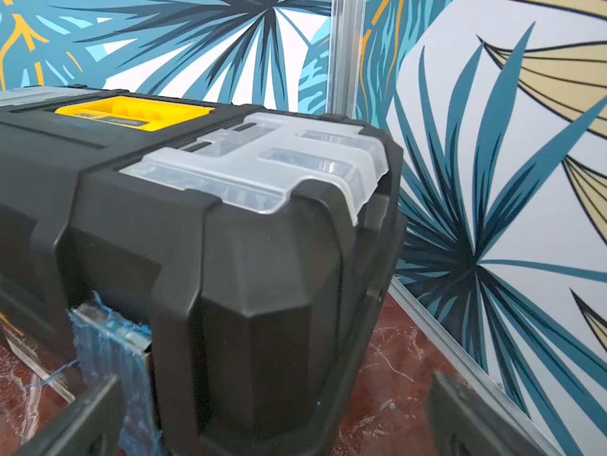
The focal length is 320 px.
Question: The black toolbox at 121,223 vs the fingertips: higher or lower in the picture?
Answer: higher

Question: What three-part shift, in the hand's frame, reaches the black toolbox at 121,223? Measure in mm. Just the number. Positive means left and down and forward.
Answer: (59, -29, 43)

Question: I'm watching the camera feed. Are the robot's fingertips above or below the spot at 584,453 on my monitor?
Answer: above

